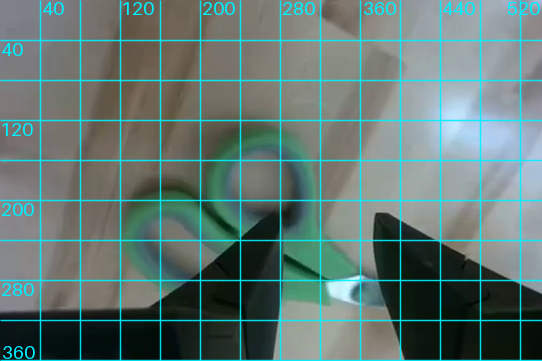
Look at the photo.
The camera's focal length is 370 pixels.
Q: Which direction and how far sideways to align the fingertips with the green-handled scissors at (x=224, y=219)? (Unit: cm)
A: 4.1 left
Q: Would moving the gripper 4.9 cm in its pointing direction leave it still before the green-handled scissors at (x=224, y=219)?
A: Nope.
